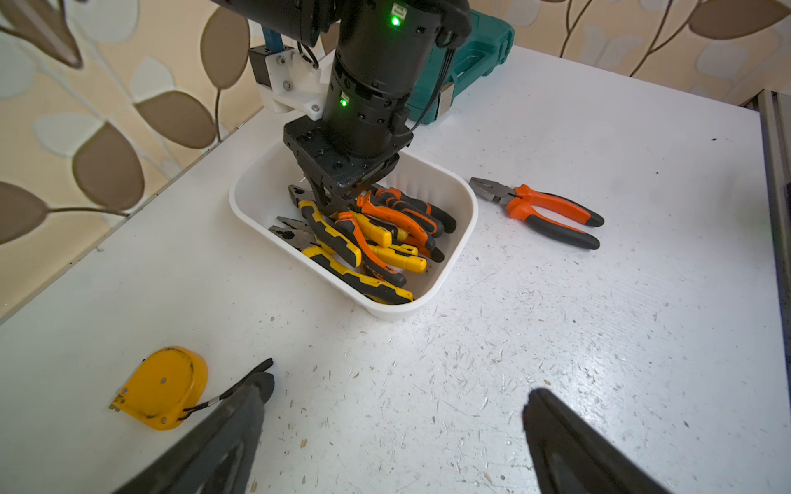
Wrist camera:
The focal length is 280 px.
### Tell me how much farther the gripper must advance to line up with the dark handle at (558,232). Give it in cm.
22.7 cm.

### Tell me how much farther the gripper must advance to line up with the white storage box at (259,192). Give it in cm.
25.1 cm.

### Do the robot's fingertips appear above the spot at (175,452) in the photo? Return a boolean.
True.

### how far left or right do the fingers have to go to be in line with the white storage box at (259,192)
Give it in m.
Left by 0.157 m.

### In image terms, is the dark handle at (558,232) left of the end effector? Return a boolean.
False

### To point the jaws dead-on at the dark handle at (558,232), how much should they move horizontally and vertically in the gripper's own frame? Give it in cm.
Right by 18.9 cm and down by 4.4 cm.

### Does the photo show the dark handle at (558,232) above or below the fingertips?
Above.

